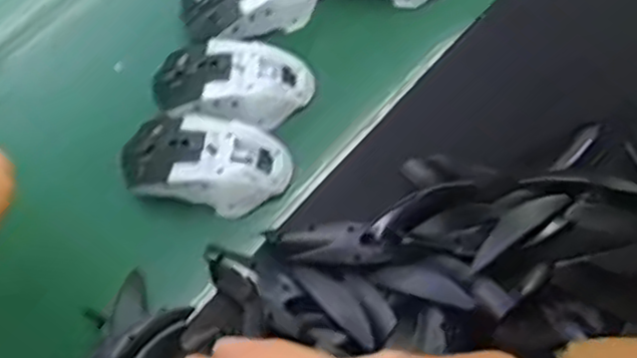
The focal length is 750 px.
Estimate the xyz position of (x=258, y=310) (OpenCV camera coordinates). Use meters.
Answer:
(-0.038, 0.082, 0.474)

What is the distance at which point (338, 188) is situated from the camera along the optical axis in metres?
0.83

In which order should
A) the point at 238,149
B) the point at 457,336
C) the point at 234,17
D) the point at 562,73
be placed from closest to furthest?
the point at 457,336, the point at 238,149, the point at 234,17, the point at 562,73

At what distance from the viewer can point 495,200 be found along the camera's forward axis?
1.588ft

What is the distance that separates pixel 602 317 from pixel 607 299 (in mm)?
13

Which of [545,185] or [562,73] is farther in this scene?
[562,73]

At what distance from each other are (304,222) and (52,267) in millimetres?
329

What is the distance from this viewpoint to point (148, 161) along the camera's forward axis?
0.52m

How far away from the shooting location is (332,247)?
494mm

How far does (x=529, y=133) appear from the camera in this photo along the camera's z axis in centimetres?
75.4

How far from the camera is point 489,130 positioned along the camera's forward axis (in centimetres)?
76.8

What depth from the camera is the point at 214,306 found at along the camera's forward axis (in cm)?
48.2

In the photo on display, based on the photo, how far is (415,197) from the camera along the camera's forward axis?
478 mm

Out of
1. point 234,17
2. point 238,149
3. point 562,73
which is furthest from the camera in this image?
point 562,73

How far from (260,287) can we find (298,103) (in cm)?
14.6

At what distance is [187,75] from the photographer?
55.6 cm

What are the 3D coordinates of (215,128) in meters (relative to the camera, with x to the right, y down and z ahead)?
(-0.072, -0.035, 0.528)

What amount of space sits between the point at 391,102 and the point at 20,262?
535mm

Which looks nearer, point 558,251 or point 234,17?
point 558,251

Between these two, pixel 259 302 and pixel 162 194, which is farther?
pixel 162 194

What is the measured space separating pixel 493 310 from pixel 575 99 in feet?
1.12

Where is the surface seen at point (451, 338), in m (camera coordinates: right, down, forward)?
(0.080, 0.096, 0.456)

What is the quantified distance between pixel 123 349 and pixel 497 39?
0.45m
